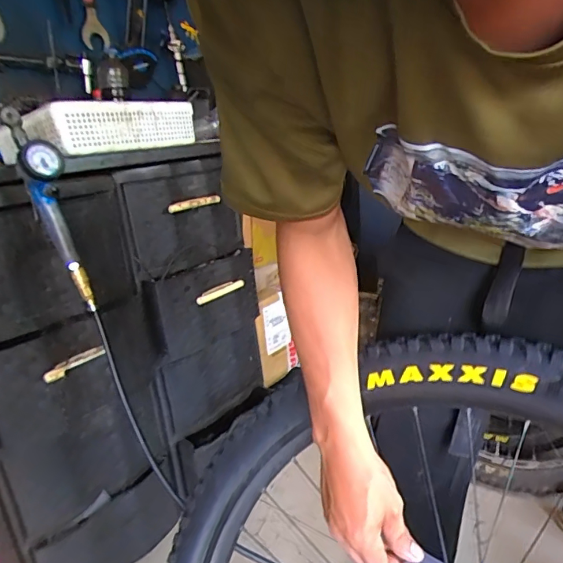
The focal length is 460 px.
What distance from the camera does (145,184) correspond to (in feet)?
3.078

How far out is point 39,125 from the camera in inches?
29.57

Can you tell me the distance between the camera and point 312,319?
0.464 metres

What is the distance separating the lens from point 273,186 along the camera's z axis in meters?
0.374

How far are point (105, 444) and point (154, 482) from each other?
15.8 centimetres

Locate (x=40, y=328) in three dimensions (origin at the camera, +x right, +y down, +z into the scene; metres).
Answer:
(-0.415, 0.081, 0.784)

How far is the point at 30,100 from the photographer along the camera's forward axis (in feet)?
3.152

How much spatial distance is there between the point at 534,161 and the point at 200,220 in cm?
86.4

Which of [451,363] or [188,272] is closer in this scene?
[451,363]

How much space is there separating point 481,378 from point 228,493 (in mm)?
346

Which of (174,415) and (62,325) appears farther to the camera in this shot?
(174,415)

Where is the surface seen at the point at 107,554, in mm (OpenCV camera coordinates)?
(-359, 564, 941)

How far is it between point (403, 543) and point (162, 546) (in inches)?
29.82

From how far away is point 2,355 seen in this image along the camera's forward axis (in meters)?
0.701

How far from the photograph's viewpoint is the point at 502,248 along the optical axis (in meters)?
0.506

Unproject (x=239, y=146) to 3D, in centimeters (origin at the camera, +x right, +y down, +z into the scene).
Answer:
(-3.3, -10.6, 35.6)

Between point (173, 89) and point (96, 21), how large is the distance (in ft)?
0.847

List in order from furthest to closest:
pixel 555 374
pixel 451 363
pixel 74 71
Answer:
pixel 74 71, pixel 451 363, pixel 555 374

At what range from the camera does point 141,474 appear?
0.989 m

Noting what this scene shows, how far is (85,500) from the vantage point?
0.891m

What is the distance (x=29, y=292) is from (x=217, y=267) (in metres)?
0.402

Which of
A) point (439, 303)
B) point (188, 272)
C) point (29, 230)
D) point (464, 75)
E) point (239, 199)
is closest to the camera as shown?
point (464, 75)

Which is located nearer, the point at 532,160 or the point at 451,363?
the point at 532,160
